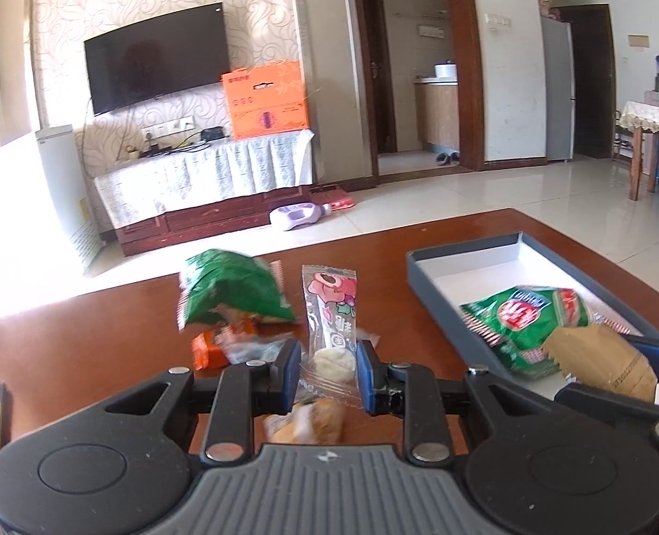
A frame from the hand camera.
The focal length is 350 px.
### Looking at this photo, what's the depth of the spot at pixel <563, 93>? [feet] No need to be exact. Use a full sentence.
The spot at pixel <563, 93> has a depth from the camera of 9 feet.

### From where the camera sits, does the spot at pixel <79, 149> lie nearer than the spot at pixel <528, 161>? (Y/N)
Y

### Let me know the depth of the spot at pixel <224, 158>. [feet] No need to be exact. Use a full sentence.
Relative to the camera, the spot at pixel <224, 158> sits at a depth of 6 feet.

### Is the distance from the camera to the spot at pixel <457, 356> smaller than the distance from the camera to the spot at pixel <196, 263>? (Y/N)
Y

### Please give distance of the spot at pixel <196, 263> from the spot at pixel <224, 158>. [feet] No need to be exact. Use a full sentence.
As the crow flies, the spot at pixel <196, 263> to the spot at pixel <224, 158> is 5 feet.

